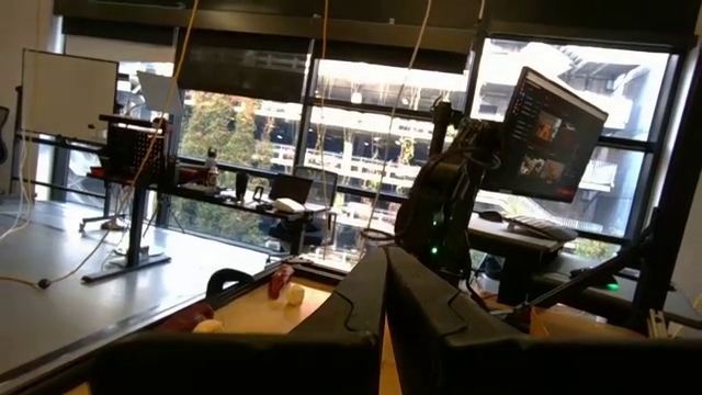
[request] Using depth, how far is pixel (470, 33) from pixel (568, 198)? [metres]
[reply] About 2.28 meters.
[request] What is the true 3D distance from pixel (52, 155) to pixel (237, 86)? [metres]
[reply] That's roughly 2.20 meters.
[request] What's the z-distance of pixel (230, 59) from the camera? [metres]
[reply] Pixel (230, 59) sits about 3.48 meters away.
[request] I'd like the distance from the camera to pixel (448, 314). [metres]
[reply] The depth is 0.07 meters.
